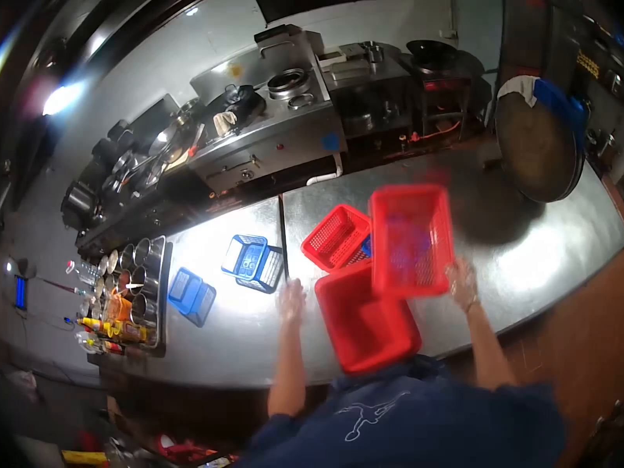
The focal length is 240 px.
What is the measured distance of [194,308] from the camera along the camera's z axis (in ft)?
2.967

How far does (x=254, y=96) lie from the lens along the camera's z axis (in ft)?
5.655

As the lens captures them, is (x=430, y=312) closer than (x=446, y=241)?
No

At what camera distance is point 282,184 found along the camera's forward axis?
198.8cm

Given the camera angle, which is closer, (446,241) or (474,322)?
(474,322)

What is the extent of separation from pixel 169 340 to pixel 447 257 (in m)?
1.155

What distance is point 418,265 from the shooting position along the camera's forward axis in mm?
570

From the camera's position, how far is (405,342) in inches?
20.26

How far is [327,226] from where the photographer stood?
0.848 meters

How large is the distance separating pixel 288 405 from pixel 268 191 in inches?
71.80

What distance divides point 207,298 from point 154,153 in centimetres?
136.0

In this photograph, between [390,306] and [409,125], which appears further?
[409,125]

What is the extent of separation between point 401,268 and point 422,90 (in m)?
1.605

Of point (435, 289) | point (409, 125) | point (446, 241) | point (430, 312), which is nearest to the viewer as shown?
point (446, 241)

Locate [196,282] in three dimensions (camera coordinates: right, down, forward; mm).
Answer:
(-506, 208, 941)

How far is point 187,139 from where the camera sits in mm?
1637

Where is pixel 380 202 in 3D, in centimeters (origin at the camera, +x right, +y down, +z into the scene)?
(17.3, -7.9, 58.3)

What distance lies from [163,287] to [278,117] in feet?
4.193

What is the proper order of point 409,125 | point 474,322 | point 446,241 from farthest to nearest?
point 409,125 → point 446,241 → point 474,322

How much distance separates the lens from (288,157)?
1706 mm

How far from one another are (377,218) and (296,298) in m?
0.283

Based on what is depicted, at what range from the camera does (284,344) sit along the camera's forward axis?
1.609 ft

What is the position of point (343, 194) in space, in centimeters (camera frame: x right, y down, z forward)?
(12.8, -16.1, 97.0)
